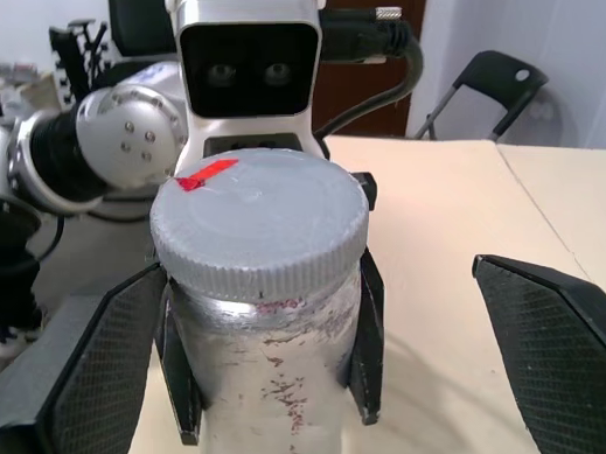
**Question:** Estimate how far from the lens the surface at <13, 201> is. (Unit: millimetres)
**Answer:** 283

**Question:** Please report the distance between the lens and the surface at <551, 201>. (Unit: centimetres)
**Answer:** 51.0

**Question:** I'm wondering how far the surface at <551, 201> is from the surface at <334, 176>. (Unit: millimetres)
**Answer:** 483

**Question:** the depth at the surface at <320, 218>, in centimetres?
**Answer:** 9.1

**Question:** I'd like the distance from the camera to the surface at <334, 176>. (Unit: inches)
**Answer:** 4.2

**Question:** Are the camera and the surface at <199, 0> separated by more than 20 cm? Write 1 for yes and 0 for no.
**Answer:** 0

